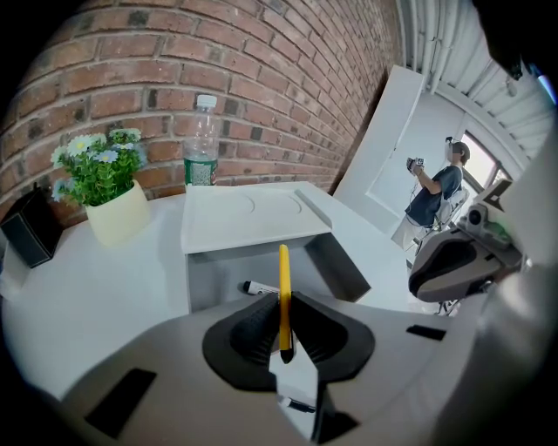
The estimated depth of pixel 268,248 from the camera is 21.7 cm.
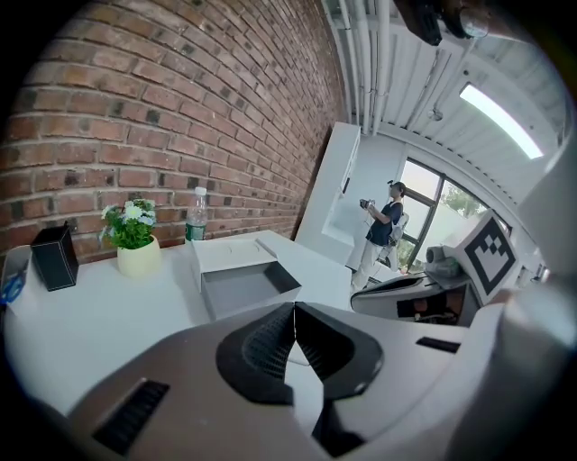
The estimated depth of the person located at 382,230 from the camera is 149.4 cm.
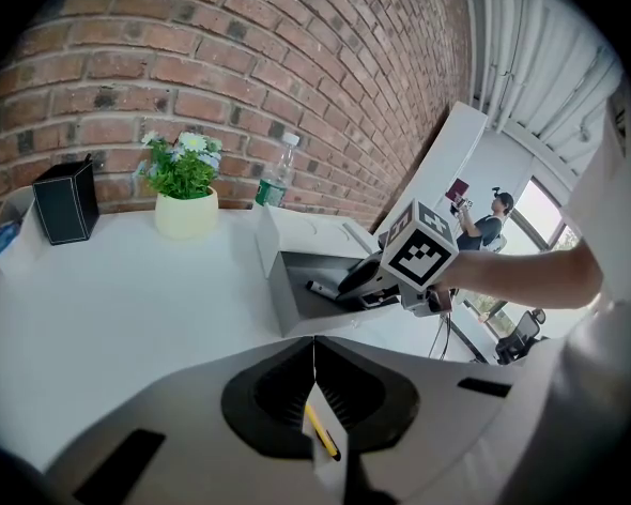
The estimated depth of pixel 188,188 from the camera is 21.4 cm.
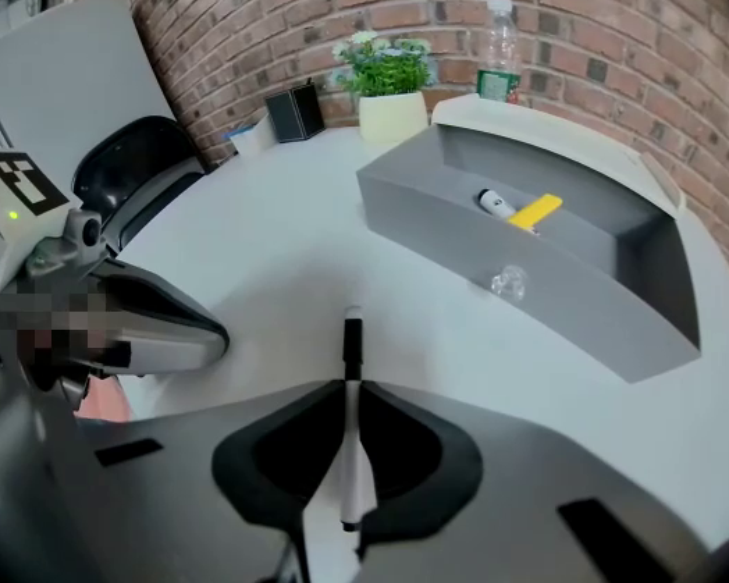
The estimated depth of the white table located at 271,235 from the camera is 20.9 cm.
